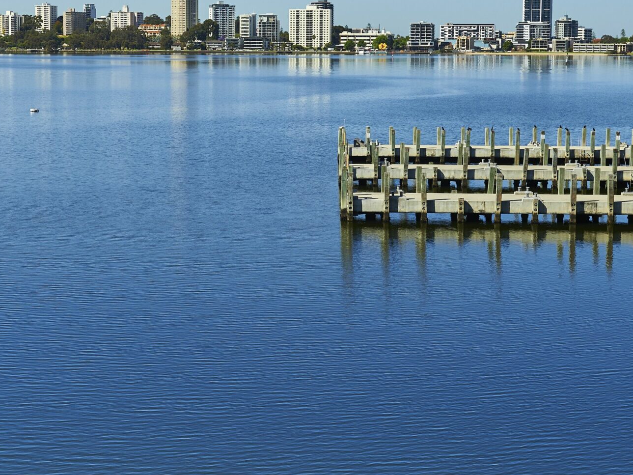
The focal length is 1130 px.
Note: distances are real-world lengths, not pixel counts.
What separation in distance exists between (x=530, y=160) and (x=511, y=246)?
72.0 feet

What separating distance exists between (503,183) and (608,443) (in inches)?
1365

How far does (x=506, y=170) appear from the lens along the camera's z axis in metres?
52.4

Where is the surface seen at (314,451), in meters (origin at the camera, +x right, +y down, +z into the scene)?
(-0.05, 3.91, 21.04)

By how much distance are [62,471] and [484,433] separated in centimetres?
793

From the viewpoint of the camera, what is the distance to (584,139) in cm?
6546

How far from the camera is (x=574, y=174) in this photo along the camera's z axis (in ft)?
162

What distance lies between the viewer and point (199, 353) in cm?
2660

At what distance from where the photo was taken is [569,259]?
37855mm

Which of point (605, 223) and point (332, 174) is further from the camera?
point (332, 174)

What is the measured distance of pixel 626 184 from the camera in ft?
170

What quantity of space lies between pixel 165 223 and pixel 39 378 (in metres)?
19.9

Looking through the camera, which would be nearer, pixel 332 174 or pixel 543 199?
pixel 543 199

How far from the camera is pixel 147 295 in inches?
1265

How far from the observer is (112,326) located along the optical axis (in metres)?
28.8

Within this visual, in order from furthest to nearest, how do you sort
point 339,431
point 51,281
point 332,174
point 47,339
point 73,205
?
1. point 332,174
2. point 73,205
3. point 51,281
4. point 47,339
5. point 339,431

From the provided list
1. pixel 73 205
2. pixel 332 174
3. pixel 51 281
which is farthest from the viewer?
pixel 332 174

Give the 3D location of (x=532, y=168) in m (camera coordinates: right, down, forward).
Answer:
(9.69, -3.12, 51.17)

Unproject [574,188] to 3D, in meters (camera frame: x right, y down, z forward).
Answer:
(9.60, -1.82, 42.53)

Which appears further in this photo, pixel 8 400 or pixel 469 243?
pixel 469 243

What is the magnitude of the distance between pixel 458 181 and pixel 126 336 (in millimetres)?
30181

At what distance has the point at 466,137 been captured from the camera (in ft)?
195

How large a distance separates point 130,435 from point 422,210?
22943 millimetres
